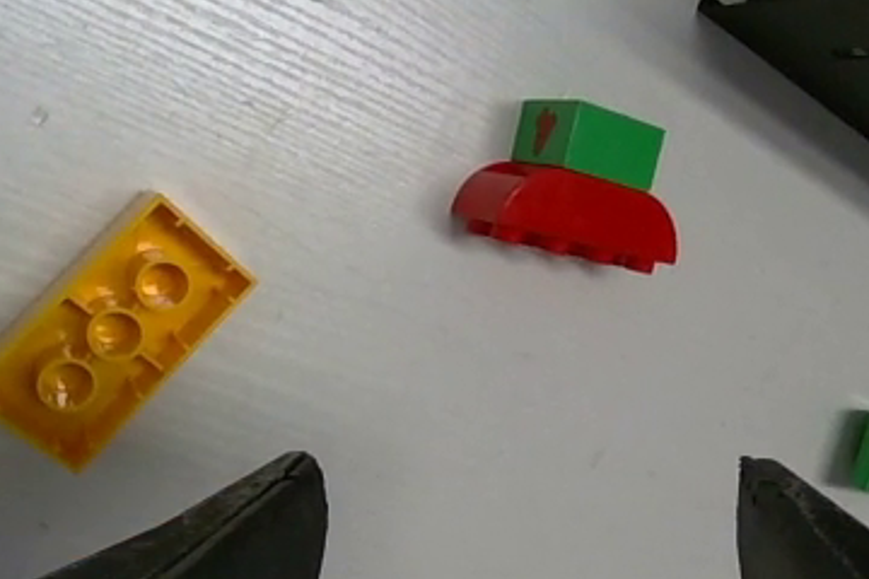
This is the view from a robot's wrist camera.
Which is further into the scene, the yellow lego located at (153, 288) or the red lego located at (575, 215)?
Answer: the red lego
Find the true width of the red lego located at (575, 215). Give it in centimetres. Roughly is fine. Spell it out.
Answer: two centimetres
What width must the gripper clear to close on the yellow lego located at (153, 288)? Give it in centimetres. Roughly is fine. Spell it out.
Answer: three centimetres
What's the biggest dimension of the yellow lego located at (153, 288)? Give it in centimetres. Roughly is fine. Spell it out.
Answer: six centimetres
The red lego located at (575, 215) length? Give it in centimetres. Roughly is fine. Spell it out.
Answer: seven centimetres
